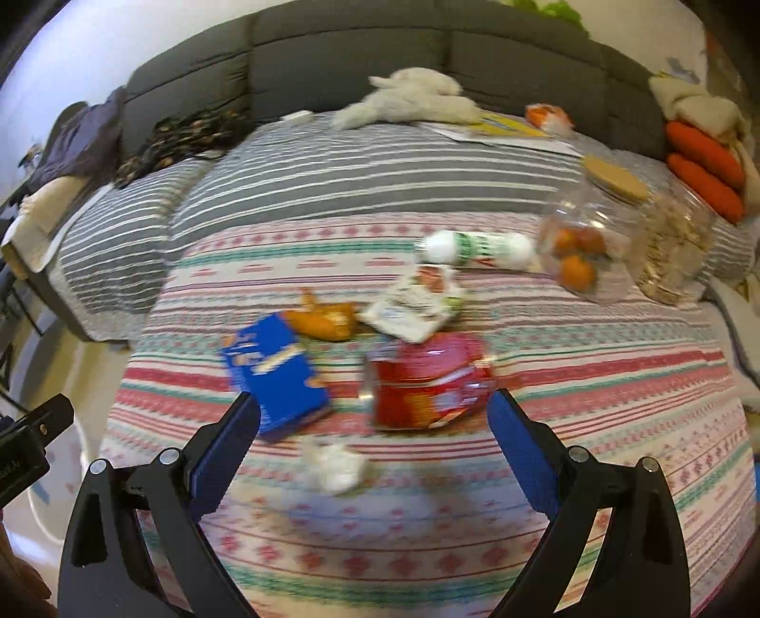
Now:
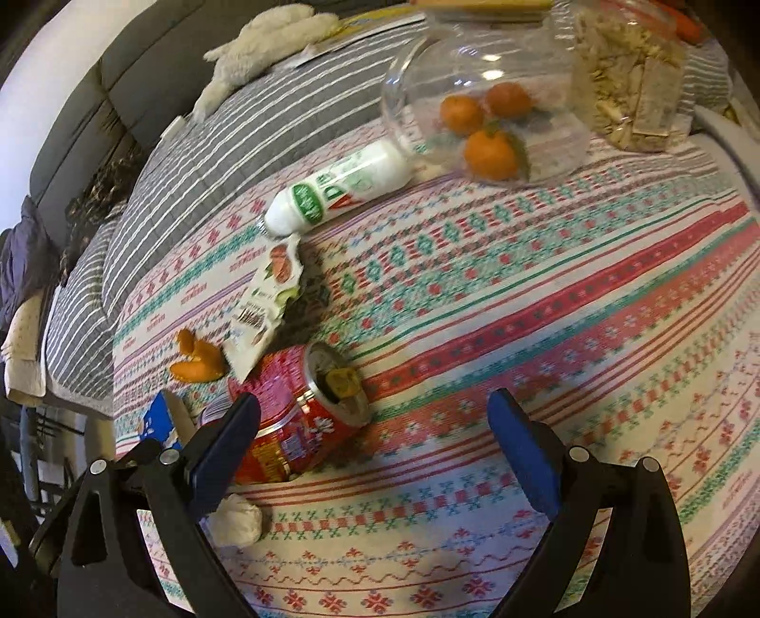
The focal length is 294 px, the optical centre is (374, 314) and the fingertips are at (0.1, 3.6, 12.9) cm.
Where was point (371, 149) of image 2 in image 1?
[520, 238]
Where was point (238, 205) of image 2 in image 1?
[381, 219]
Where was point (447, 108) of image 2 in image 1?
[560, 233]
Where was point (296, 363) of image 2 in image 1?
[474, 342]
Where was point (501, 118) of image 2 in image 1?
[583, 251]
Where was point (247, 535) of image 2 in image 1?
[347, 480]
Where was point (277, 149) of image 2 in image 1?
[423, 195]
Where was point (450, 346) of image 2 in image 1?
[539, 372]
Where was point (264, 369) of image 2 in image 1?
[431, 340]
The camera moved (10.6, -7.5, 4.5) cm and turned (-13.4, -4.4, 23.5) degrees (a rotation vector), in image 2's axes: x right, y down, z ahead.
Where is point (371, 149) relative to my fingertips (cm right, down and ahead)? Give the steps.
Match in image 1: (520, 238)
Lens distortion: too large to triangulate
Estimated depth ≈ 17.2 cm
Right of the camera ≈ -0.2 cm
Down from the camera ≈ -10.9 cm
From the fingertips = (right, down, depth) - fingertips = (-0.2, -10.9, 17.2) - (0.1, 3.6, 12.9) = (-0.3, -14.5, 4.3) cm
Between the fingers? no
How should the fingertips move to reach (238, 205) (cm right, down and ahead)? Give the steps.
Match in image 1: (381, 219)
Lens distortion: too large to triangulate
Estimated depth ≈ 25.2 cm
Right of the camera ≈ -13.4 cm
Down from the camera ≈ -10.7 cm
From the fingertips = (right, down, depth) - fingertips = (-13.4, -10.7, 25.2) - (0.1, 3.6, 12.9) = (-13.5, -14.3, 12.3) cm
Between the fingers? no
